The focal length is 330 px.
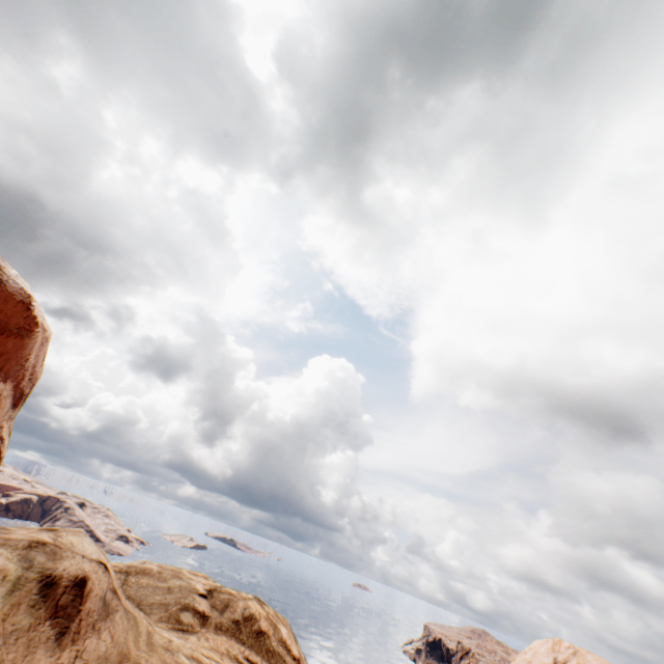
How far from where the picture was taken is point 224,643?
6.74 metres

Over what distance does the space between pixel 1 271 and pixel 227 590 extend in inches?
345

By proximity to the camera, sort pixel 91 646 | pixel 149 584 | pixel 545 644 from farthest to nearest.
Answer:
pixel 545 644
pixel 149 584
pixel 91 646

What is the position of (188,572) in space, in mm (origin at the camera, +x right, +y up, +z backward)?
(-3973, -6641, -9180)

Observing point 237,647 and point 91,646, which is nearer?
point 91,646

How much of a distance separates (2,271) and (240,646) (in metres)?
8.33

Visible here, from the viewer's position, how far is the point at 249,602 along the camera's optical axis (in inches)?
328

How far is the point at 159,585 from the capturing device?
8.13 meters

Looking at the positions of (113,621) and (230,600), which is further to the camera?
(230,600)

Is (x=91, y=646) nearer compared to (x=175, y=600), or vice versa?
(x=91, y=646)

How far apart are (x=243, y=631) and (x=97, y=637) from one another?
3.81 m

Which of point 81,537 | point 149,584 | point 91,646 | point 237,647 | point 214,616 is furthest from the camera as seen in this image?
point 149,584

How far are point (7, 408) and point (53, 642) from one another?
3.31 m

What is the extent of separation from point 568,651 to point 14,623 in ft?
230

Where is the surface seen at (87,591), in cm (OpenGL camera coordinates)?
(-371, -394, -504)

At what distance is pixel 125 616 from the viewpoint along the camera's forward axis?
5.36 metres

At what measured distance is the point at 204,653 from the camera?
5.99 metres

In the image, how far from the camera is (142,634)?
543cm

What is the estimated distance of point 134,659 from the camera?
4.80 metres

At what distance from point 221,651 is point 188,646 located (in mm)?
933

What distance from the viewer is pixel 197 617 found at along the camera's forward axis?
7.26 meters

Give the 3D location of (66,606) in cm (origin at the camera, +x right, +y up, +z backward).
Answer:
(-375, -388, -470)

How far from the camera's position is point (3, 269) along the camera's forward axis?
512 centimetres
